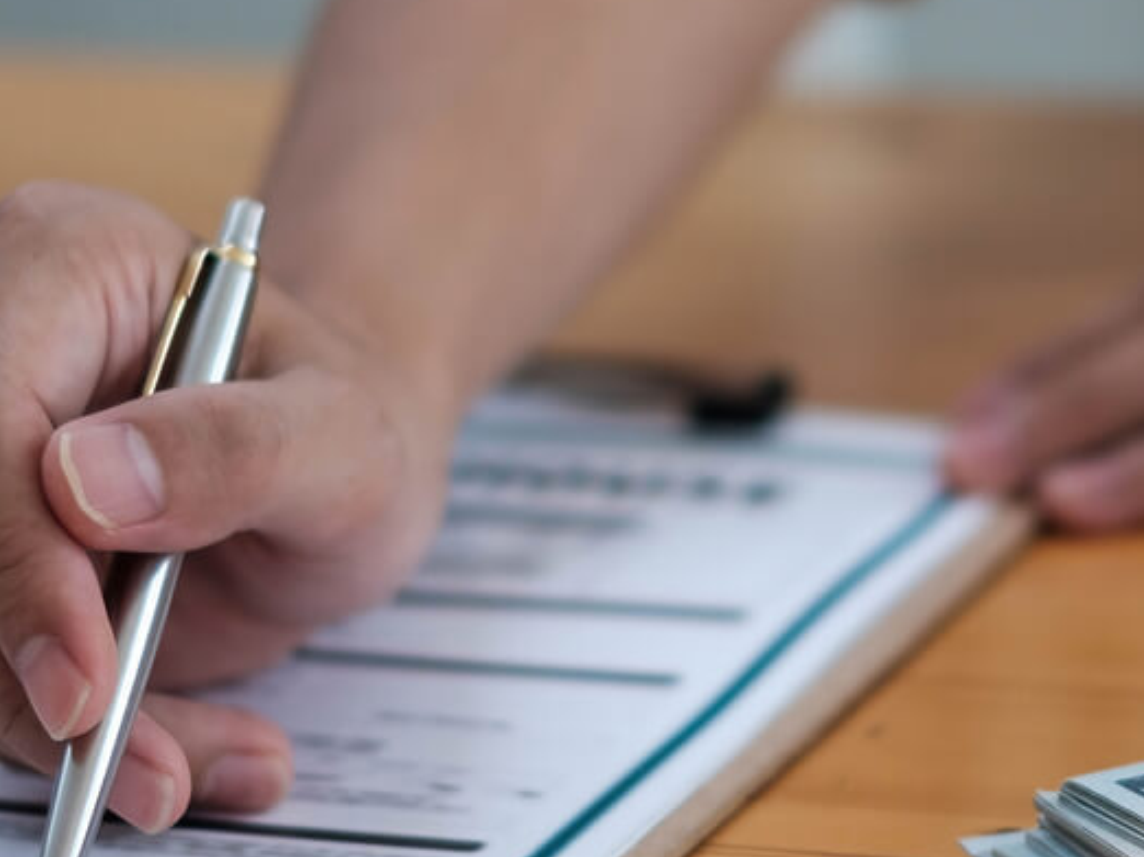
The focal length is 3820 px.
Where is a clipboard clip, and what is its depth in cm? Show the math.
Position in the image: (660, 389)
Edge pixels: (509, 375), (792, 404)
Size in the image = √((792 - 509)² + (404 - 375)²) = 284 px
Actual size ≈ 5.8 cm
Depth = focal length × actual size / size in the image = 3820 × 5.8 / 284 = 78.0 cm
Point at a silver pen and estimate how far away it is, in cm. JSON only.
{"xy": [147, 577], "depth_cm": 54.9}
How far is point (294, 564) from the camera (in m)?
0.609
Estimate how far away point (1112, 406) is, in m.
0.722
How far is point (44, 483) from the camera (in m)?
0.534
